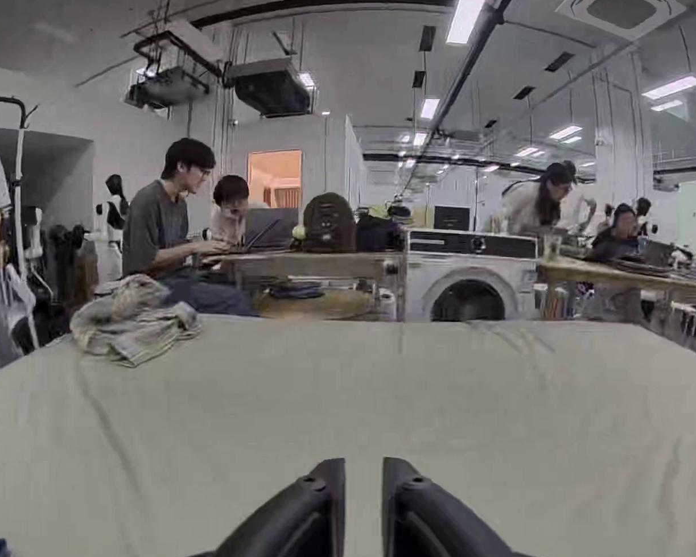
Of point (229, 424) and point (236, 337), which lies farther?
point (236, 337)

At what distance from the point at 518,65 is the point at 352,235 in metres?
7.526

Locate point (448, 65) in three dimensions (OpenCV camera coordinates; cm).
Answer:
(217.4, -487.1, 615.3)

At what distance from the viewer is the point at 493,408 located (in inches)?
18.07

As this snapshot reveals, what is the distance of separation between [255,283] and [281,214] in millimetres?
463

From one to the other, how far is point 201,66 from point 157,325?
597.2 cm

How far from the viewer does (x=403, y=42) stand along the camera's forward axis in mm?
5686

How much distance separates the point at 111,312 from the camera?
0.721 meters

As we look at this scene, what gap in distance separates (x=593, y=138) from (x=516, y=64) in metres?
2.380

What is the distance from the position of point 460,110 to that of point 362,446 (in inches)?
341.57

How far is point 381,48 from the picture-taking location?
5850mm

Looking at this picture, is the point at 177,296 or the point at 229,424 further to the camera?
the point at 177,296

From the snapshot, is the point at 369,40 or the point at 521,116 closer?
the point at 369,40

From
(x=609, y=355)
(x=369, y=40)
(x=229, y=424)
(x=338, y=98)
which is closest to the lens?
(x=229, y=424)

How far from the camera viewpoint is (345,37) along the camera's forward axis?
5.450 m

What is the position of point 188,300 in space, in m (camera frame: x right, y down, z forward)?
(-0.730, 0.084, 1.372)

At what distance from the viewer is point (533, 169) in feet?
23.577

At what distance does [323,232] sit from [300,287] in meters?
0.677

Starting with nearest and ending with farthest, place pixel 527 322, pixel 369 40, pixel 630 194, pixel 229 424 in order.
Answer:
pixel 229 424
pixel 527 322
pixel 630 194
pixel 369 40

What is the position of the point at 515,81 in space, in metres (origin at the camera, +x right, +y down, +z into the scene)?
(3.958, -4.947, 6.345)

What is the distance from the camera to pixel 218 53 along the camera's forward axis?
12.309 feet

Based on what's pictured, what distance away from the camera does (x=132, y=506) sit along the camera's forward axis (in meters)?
0.236

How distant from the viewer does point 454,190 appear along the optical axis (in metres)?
7.566
